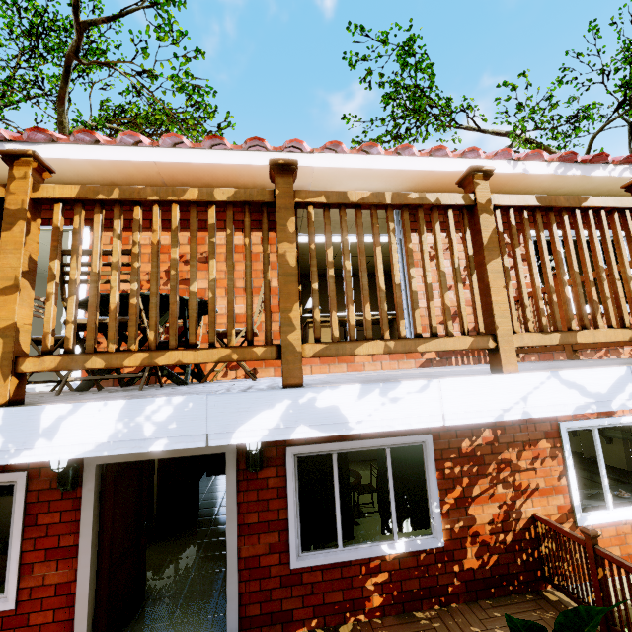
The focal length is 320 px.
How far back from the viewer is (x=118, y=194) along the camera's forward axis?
4.69 ft

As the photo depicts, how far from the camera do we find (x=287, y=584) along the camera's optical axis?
3842 millimetres

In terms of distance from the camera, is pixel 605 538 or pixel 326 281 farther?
pixel 326 281

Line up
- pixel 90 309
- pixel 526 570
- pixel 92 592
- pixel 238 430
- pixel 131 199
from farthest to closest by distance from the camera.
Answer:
pixel 526 570 → pixel 92 592 → pixel 131 199 → pixel 90 309 → pixel 238 430

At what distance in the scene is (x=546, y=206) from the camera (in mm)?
1736

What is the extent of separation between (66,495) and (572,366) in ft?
16.8

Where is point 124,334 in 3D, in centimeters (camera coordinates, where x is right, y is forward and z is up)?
(-159, 263, -15)

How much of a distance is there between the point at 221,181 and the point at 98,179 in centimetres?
158

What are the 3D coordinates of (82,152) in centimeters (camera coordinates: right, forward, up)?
(-280, 378, 196)

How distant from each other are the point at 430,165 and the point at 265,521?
5.18 m

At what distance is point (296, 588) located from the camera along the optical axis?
3848 mm

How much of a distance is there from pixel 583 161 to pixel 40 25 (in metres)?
28.9

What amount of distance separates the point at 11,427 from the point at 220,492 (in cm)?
852

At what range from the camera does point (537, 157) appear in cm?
479

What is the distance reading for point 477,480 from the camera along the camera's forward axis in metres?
4.36

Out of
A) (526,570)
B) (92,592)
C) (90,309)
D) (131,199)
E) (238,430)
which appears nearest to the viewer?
(238,430)

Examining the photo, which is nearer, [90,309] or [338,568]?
[90,309]

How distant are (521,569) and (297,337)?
5.19 m

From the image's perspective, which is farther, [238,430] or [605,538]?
[605,538]

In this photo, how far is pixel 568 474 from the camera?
14.9 ft

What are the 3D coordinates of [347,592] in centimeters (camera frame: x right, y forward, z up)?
(39, 391, -343)

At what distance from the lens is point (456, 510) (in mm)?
4258

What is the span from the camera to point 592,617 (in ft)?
6.83
